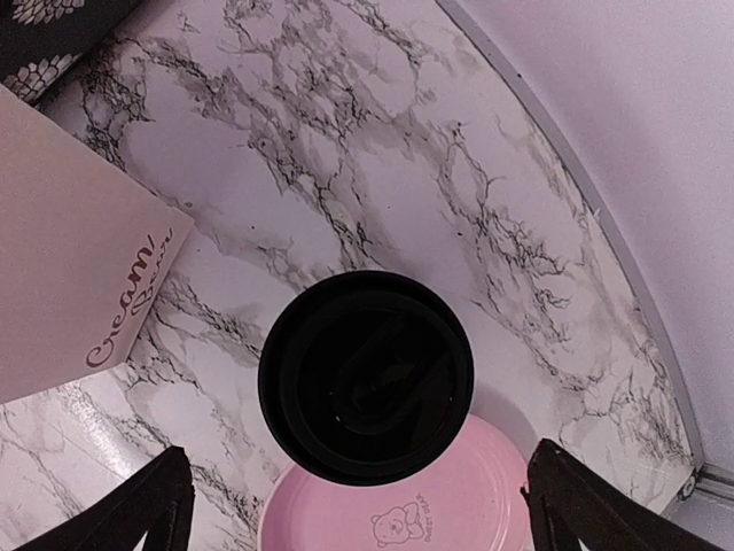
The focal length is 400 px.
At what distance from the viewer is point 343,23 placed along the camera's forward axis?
293 mm

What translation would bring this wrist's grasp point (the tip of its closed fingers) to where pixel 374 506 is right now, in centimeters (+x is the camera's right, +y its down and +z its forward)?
(1.1, 11.3, 15.2)

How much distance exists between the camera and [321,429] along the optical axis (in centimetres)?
13.8

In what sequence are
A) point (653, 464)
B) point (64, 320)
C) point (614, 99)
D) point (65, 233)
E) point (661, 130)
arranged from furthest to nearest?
point (653, 464) > point (614, 99) > point (661, 130) > point (64, 320) > point (65, 233)

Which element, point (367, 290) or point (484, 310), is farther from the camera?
point (484, 310)

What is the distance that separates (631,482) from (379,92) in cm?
43.1

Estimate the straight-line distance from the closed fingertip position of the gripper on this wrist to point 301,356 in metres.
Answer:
0.056

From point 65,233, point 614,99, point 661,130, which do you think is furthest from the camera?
point 614,99

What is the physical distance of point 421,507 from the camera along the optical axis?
9.83 inches

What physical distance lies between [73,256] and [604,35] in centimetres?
36.9

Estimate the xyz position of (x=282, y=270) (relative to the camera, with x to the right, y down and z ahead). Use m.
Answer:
(-0.050, -0.002, 0.261)

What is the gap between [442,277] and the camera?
27.8 cm

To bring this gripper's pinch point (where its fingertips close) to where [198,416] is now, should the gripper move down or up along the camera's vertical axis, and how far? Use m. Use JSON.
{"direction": "down", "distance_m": 0.044}

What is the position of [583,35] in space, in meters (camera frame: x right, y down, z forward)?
(0.184, -0.194, 0.246)

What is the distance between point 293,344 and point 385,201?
0.161 m

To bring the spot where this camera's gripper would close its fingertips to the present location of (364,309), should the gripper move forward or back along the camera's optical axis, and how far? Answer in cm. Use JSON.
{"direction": "forward", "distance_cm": 5.2}

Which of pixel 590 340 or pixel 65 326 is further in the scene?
pixel 590 340

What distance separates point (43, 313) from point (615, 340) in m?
0.399

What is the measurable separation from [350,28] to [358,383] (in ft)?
0.956

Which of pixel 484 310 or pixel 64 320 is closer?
pixel 64 320

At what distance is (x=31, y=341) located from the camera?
119mm

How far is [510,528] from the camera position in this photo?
9.67 inches

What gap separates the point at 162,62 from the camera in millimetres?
264

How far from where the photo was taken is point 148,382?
236 millimetres

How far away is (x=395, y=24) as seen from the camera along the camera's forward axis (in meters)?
0.301

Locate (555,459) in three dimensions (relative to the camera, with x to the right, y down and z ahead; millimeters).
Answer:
(48, 46, 81)

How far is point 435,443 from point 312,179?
0.638 feet
